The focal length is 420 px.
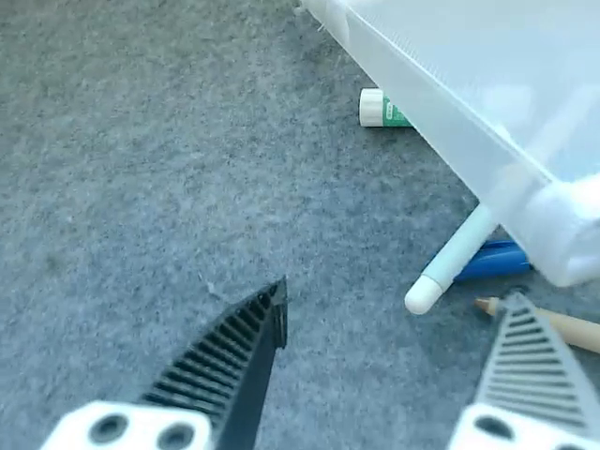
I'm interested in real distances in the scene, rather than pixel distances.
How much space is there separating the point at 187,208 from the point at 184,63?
0.364 feet

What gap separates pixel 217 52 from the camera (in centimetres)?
28.8

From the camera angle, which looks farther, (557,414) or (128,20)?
(128,20)

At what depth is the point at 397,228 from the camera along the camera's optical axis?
21.6 centimetres

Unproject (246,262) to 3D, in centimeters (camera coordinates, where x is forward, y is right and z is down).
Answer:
(22.8, -2.9, 1.9)

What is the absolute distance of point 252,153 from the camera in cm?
25.2

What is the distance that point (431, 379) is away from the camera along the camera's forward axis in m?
0.19

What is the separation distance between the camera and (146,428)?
72 millimetres

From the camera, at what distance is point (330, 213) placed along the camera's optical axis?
227mm

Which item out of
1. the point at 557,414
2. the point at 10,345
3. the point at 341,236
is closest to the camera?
the point at 557,414

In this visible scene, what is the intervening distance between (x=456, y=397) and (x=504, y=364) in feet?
0.36

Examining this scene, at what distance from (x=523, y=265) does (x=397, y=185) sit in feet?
0.23

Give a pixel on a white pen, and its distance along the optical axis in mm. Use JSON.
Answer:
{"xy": [455, 258], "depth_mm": 189}

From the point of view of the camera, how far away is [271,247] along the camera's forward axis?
0.23m

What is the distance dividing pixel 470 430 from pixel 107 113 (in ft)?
0.97

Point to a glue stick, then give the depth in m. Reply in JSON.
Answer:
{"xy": [382, 108], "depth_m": 0.231}

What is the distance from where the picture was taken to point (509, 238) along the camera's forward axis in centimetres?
20.0

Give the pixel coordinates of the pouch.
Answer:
(487, 102)

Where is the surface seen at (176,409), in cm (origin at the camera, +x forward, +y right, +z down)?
(8.1, -2.4, 3.5)

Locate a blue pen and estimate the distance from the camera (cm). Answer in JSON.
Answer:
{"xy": [494, 262], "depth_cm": 19.4}

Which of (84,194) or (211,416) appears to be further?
(84,194)

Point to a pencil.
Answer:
[557, 325]
